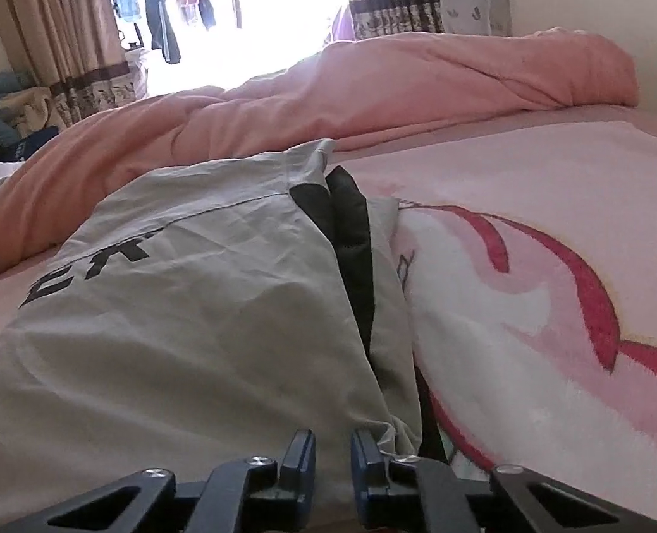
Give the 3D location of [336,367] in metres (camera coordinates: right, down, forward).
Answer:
(0.003, 0.038, 0.177)

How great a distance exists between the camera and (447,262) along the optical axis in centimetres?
30.1

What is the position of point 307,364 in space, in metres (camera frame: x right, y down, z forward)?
(-0.008, 0.038, 0.183)

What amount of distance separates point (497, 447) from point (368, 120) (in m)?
0.612

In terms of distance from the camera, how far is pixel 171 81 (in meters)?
2.755

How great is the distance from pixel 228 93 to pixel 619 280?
0.748 metres

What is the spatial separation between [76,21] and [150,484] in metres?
2.592

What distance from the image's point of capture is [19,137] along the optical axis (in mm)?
2016

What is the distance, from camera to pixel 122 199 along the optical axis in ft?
1.394

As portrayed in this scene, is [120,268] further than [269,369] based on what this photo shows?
Yes

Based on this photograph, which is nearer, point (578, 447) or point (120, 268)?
point (578, 447)

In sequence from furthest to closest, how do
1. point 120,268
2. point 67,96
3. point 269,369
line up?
point 67,96 > point 120,268 > point 269,369

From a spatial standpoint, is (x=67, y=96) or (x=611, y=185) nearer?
(x=611, y=185)

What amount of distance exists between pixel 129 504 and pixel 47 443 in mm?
126

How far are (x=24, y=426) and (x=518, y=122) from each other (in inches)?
27.03

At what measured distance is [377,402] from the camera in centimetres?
15.2

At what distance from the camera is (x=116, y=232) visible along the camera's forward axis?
34.5 cm

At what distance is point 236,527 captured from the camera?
65 mm

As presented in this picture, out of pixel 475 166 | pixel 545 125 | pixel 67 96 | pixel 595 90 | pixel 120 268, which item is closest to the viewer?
pixel 120 268

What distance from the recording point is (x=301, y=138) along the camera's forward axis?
0.699 meters

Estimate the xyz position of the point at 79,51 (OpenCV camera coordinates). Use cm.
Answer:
(-124.4, -113.3, 197.2)

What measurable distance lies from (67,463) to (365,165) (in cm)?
45.5

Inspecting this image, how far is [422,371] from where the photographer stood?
21.8 cm
